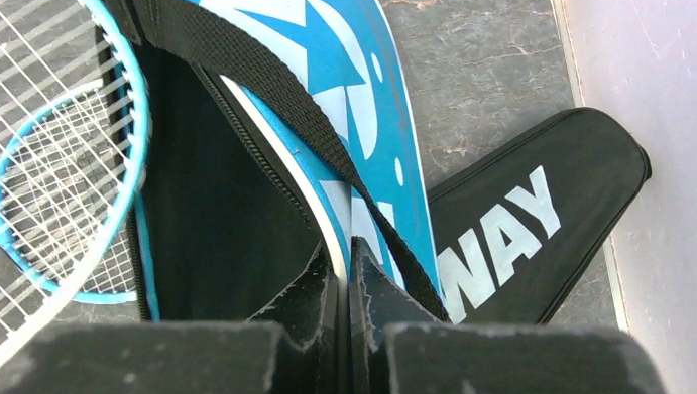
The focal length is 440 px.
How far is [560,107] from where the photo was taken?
1.434 ft

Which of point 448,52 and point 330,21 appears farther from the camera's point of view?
point 448,52

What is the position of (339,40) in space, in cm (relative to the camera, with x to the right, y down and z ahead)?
(-0.4, -6.5, 18.2)

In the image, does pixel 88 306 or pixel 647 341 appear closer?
pixel 88 306

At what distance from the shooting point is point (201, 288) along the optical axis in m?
0.235

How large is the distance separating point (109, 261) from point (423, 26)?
364mm

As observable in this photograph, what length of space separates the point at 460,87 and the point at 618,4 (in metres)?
0.182

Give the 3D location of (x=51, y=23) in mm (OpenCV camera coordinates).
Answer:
(-274, -160, 400)

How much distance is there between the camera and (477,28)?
452mm

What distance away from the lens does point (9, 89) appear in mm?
378

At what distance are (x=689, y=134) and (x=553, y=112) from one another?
4.49 inches

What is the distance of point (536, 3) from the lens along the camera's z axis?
47.0 centimetres

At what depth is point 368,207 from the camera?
0.147 meters

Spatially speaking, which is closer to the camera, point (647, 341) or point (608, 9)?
point (647, 341)

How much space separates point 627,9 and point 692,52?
92 mm

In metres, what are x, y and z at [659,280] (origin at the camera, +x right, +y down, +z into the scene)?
(0.283, 0.076, 0.392)

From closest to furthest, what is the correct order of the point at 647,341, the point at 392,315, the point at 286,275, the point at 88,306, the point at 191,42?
the point at 392,315 < the point at 191,42 < the point at 286,275 < the point at 88,306 < the point at 647,341

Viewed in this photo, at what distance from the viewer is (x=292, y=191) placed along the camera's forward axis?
4.80 inches

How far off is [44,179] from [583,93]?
0.537 meters

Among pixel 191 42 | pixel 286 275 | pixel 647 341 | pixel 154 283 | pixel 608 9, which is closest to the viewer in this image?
pixel 191 42

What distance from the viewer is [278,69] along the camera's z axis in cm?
12.9

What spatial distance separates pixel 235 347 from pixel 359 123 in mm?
153

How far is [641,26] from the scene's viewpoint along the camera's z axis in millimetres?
407
